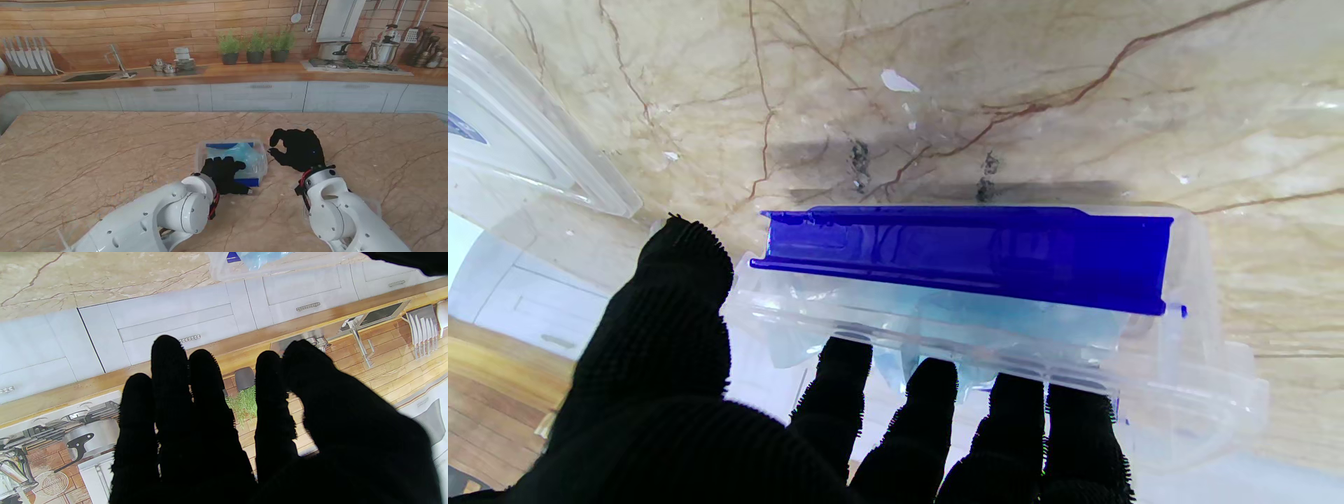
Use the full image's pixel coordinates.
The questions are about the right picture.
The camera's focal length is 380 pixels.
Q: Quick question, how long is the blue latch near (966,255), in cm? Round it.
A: I make the blue latch near (966,255) about 14 cm.
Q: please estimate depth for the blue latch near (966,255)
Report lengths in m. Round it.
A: Around 0.12 m.
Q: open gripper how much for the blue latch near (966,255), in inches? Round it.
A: I'd estimate 1 in.
